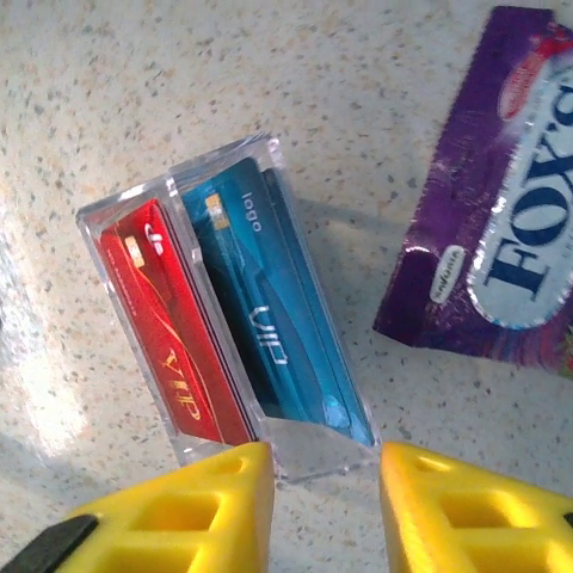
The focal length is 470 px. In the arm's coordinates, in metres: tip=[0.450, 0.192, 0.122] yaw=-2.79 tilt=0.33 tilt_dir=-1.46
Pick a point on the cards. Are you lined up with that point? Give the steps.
Cards: pixel (271, 318)
Where the gripper would land: (311, 381)
Gap right in the picture ≈ -0.012 m
Gap up in the picture ≈ 0.019 m
Picture right, in the arm's axes = (cos(yaw), sin(yaw)) = (cos(-2.79), sin(-2.79)) = (-0.939, -0.344)
Picture up, in the arm's axes = (-sin(yaw), cos(yaw)) = (0.344, -0.939)
Move = gap right · picture right + gap up · picture up = -0.012 · (-0.939, -0.344) + 0.019 · (0.344, -0.939) = (0.018, -0.014) m
Goal = tip + move = (0.450, 0.192) + (0.018, -0.014) = (0.468, 0.178) m
Length of the move = √(0.018² + (-0.014)²) = 0.023 m
Lined up (within 0.02 m)? 0.023 ≥ 0.02, so no
